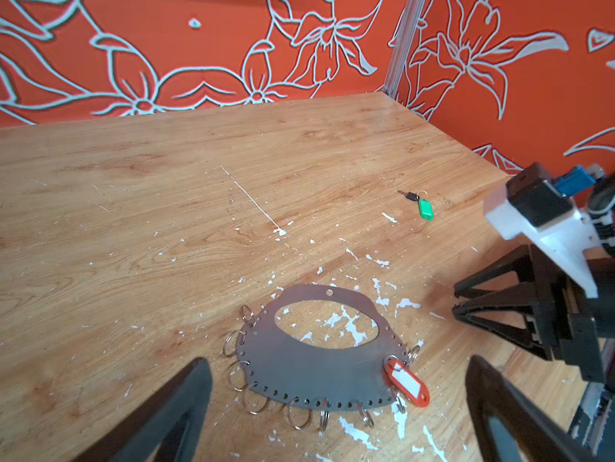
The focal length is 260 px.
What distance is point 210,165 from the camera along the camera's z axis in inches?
17.40

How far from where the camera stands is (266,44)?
1.903ft

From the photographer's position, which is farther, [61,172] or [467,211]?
[467,211]

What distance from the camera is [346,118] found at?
2.051 feet

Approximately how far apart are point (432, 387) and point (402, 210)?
25.1 cm

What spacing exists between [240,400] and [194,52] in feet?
1.876

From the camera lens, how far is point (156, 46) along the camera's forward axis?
492mm

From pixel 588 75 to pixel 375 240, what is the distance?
1.894ft

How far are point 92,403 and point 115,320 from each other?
0.066 meters

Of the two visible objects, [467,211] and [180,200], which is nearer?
[180,200]

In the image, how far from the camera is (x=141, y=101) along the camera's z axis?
1.756 feet

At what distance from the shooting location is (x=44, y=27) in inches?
16.56

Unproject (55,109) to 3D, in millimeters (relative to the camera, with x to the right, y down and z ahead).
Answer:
(-424, -193, 484)

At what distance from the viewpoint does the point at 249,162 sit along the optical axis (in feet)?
1.513

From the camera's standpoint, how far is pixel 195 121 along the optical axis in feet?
1.729

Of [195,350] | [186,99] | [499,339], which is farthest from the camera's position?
[186,99]

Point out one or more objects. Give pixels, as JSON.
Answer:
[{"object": "key ring", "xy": [324, 414]}]

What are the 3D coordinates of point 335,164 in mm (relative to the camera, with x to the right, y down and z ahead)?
(57, -121, 491)
